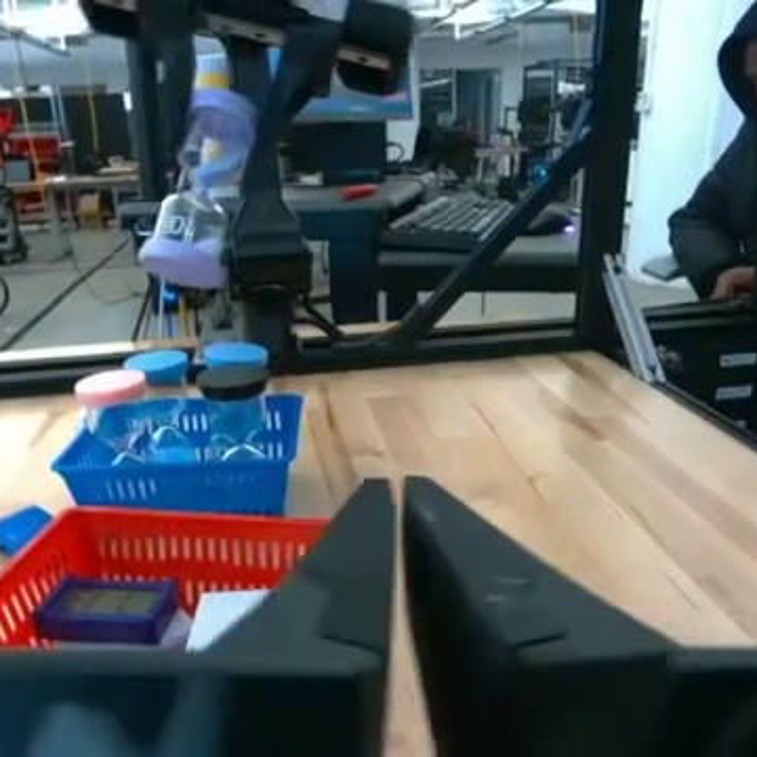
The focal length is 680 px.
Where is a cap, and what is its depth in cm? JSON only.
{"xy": [112, 387], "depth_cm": 42.3}
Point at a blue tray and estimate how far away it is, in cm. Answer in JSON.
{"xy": [207, 484], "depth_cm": 42.3}
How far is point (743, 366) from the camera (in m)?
0.781
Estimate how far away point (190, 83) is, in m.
0.371
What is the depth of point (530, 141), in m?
4.187
